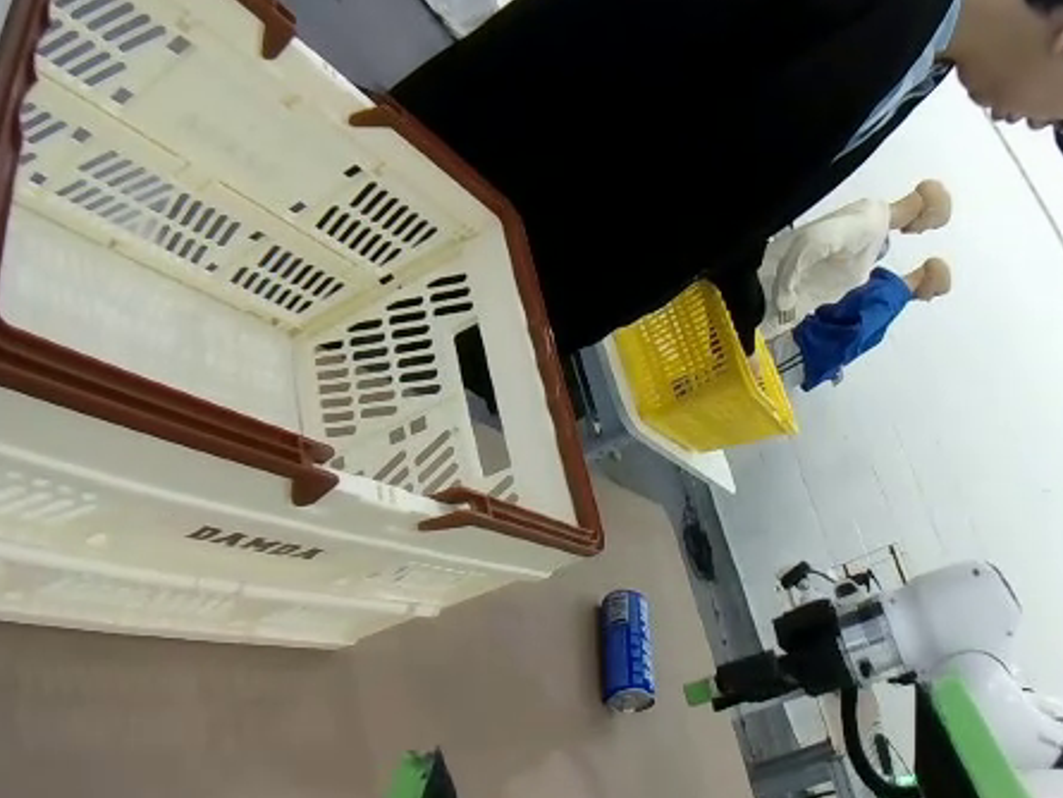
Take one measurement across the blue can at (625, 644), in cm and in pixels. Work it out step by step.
True size ≈ 13.3 cm
Edge pixels: (622, 590), (630, 710)
Apparent size = √((630 - 622)² + (710 - 590)²) = 120 px
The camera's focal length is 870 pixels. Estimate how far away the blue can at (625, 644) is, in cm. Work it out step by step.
Depth = focal length × true size / apparent size = 870 × 13.3 / 120 = 96.4 cm
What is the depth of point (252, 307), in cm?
57.3
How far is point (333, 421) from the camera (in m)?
0.592
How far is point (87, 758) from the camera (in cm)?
33.8
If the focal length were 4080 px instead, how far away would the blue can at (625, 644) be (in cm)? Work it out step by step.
Depth = focal length × true size / apparent size = 4080 × 13.3 / 120 = 452.2 cm
